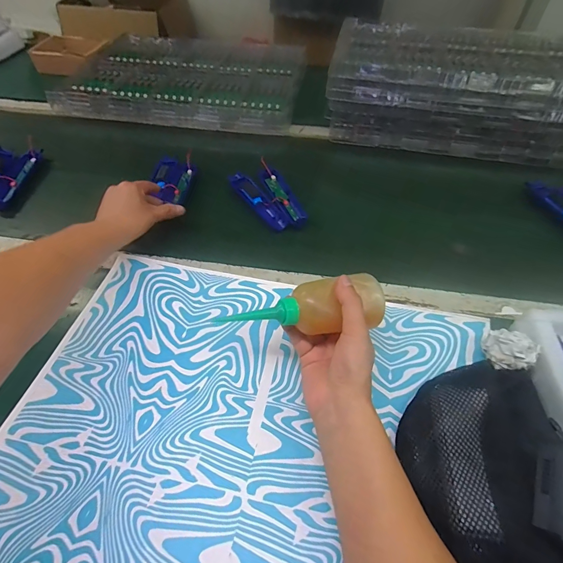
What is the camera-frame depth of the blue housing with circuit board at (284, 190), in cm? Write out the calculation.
Opposite edges: (260, 159), (302, 225)
Physical size parallel to the image plane ≈ 14.4 cm
Size in pixels = √((302 - 260)² + (225 - 159)²) = 78 px
Focal length ≈ 350 px
Depth = focal length × physical size / size in pixels = 350 × 14.4 / 78 = 64.6 cm
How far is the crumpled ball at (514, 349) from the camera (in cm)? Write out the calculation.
Opposite edges: (481, 348), (539, 348)
Physical size parallel to the image plane ≈ 7.0 cm
Size in pixels = 539 - 481 = 58 px
Depth = focal length × physical size / size in pixels = 350 × 7.0 / 58 = 42.2 cm
